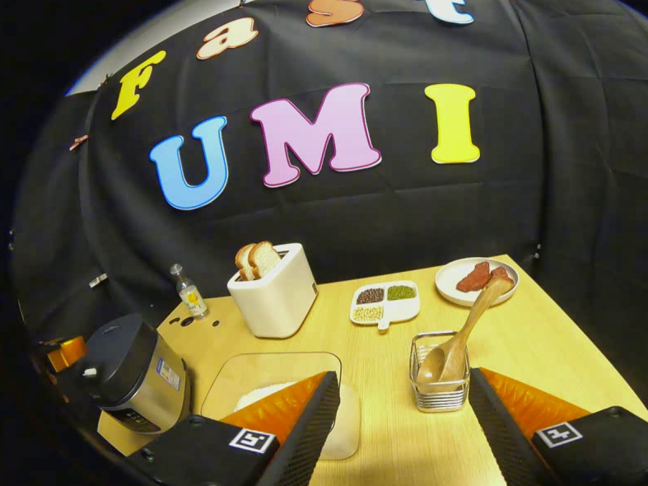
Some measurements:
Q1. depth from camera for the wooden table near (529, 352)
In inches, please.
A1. 11.9 in or so.

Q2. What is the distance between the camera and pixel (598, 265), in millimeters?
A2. Pixel (598, 265) sits about 503 mm away.

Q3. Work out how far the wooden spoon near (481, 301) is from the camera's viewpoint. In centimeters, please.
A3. Looks like 27.7 cm.

